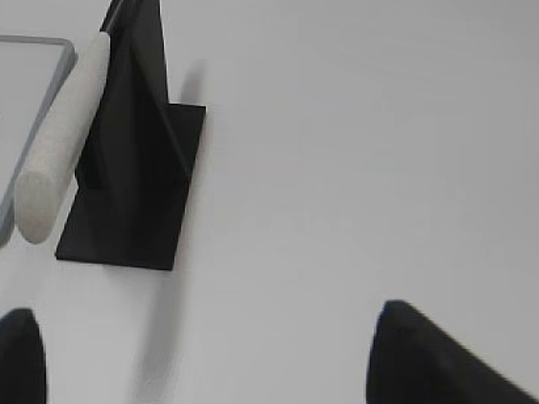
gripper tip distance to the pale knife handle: 17 cm
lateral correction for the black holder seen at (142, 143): left
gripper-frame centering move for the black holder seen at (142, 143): 4 cm to the left / 5 cm down
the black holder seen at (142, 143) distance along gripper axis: 30 cm
